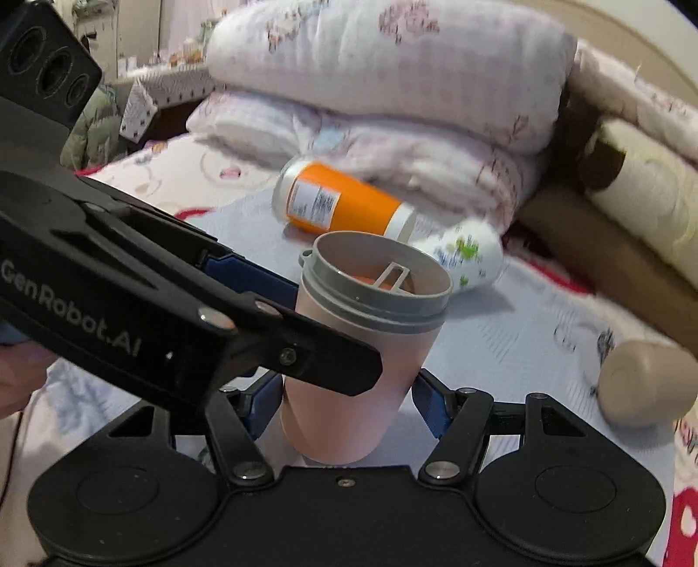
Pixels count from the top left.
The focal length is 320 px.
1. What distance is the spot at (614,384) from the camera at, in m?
Roughly 0.204 m.
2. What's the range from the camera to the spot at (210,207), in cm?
Roughly 43.3 cm.
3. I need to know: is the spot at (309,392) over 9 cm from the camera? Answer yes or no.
Yes.
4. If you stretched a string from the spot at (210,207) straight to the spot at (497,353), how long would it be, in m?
Roughly 0.417 m.
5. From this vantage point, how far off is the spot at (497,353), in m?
Roughly 0.262 m.
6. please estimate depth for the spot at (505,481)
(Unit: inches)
Roughly 2.0 in.
